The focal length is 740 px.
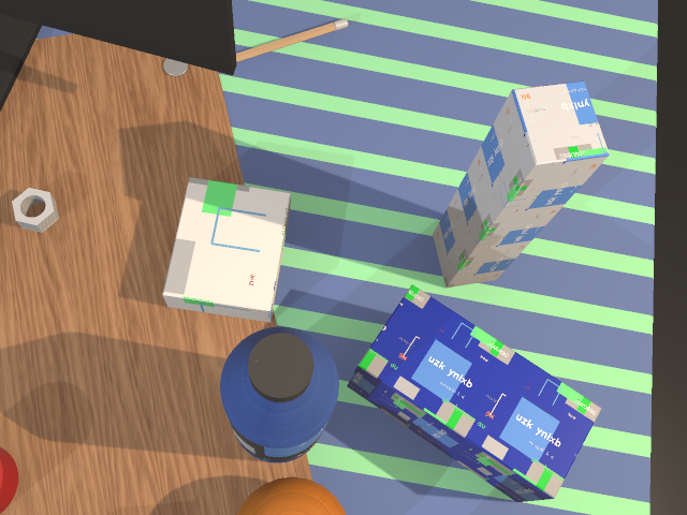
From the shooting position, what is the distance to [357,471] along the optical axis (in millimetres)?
481

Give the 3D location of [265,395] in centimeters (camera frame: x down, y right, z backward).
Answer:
(6.2, -3.5, -33.4)

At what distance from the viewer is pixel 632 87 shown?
0.604m

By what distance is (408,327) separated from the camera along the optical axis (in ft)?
1.456

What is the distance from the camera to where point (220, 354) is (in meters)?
0.498

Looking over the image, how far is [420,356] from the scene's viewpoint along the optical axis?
438mm

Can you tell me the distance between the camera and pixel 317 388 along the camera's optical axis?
0.363m

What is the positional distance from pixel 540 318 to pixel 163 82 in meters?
0.333

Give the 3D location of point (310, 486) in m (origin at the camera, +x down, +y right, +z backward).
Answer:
(0.133, -0.019, -0.428)

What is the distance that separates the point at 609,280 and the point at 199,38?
1.099ft

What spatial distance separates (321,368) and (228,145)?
242 mm

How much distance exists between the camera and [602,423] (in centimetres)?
50.6

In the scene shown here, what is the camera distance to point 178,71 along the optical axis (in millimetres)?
568

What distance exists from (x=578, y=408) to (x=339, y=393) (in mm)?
154

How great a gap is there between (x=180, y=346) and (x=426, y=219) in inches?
7.83

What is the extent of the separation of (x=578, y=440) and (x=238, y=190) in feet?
0.887

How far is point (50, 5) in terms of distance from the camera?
1.431 ft

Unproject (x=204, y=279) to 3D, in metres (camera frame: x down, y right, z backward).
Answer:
(0.014, -0.091, -0.484)
